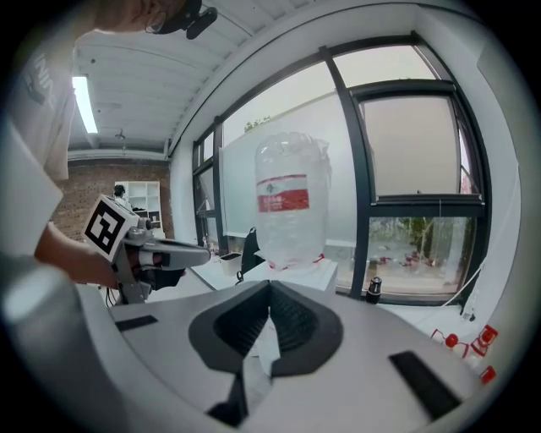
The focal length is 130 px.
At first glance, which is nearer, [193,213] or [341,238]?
[341,238]

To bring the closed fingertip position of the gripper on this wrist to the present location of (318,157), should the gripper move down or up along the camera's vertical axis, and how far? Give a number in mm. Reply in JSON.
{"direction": "up", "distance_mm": 239}

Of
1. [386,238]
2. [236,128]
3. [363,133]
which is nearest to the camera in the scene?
[363,133]

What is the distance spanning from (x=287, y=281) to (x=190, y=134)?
110.48 inches

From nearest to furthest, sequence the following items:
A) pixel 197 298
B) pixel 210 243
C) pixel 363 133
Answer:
pixel 197 298 < pixel 363 133 < pixel 210 243

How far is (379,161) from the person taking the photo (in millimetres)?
655

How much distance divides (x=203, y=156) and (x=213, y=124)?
0.613m

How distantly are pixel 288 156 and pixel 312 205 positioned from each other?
16.0 centimetres

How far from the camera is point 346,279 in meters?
0.881

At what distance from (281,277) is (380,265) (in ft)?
2.813

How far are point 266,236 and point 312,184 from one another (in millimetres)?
211

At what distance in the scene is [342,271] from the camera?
35.26 inches

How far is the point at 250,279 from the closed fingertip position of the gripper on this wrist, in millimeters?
372

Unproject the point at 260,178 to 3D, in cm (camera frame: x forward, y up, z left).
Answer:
(40.2, 12.5, 3.8)

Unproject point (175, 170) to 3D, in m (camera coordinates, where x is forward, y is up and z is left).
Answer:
(2.229, 0.996, 2.050)

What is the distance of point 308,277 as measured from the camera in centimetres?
38.3

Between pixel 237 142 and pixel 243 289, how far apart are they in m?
1.725

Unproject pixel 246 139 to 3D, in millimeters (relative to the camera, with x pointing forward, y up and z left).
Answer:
(1345, 908, 304)

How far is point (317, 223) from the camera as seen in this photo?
36.5 centimetres

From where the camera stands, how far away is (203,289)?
5.233ft

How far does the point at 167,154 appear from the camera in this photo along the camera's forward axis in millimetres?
2330

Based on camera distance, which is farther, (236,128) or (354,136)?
(236,128)

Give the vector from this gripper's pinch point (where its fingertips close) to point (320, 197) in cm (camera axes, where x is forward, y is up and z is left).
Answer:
(26.4, 11.4, -15.4)

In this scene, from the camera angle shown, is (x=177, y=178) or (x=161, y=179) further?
(x=161, y=179)

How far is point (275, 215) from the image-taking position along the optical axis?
0.369 meters

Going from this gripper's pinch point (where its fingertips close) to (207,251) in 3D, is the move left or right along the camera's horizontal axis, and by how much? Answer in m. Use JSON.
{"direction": "left", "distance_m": 0.101}

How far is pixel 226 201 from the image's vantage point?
1.661 m
